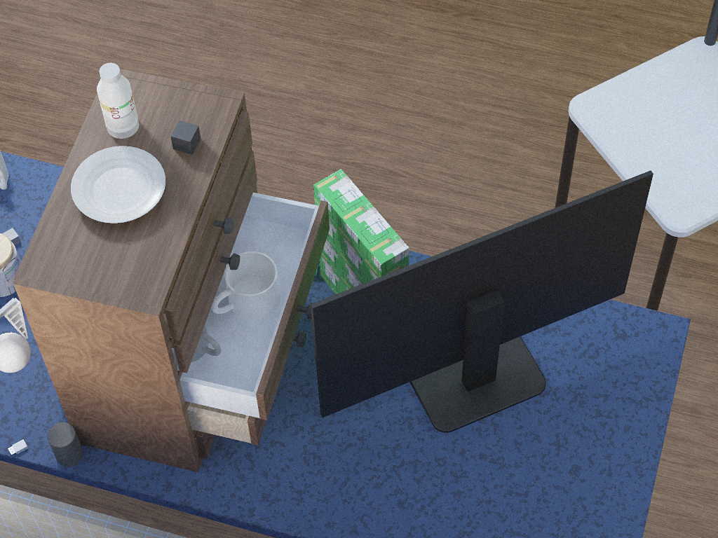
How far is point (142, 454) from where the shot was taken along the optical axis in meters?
2.642

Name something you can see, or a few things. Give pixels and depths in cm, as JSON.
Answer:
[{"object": "cylinder", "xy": [65, 444], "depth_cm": 259.0}, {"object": "bottle", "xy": [117, 102], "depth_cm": 230.0}]

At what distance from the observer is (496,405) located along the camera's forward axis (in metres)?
2.693

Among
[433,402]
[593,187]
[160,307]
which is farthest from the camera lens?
[593,187]

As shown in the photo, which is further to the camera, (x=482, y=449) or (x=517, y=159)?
(x=517, y=159)

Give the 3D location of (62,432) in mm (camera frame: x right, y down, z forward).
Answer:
(-502, 278, 2602)

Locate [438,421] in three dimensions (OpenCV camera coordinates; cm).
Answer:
(13.9, 26.6, 267.8)

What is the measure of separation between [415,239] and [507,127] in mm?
434

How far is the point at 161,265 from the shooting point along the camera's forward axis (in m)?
2.247

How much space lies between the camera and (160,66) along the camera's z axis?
421.7 cm

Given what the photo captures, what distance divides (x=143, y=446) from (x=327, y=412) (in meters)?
0.319

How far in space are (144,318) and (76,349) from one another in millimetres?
200

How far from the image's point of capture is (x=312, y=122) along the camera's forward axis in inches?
161.52

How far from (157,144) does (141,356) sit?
328 mm

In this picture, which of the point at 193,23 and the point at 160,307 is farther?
the point at 193,23

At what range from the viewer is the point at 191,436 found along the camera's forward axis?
2.540 meters

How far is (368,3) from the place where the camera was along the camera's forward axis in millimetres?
4326

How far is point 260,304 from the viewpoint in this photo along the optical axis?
251.0 centimetres
